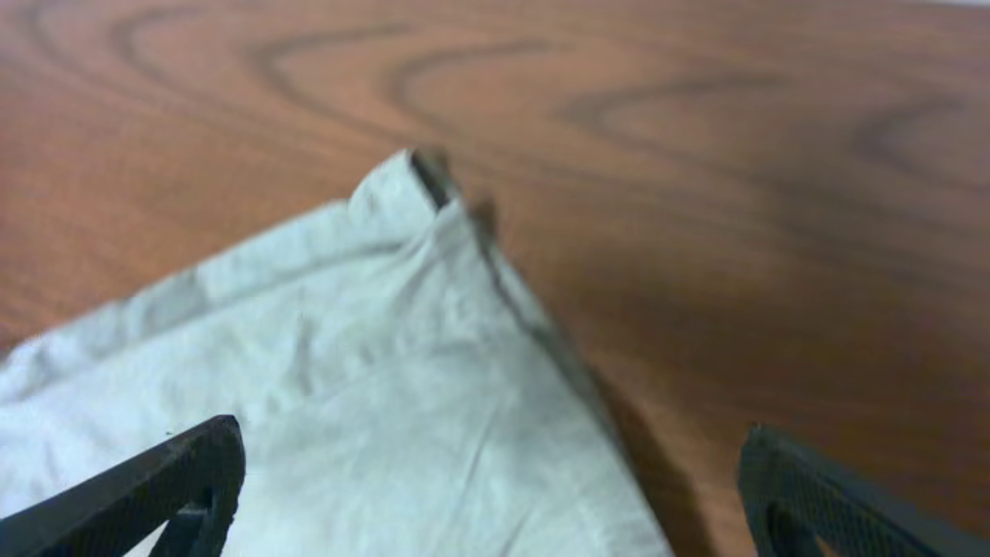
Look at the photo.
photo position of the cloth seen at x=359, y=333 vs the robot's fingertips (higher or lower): Higher.
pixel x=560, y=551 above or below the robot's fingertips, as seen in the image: Below.
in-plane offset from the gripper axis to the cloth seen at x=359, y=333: 6.2 centimetres left, 5.0 centimetres down.
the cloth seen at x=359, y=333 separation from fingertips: 15.2 centimetres.
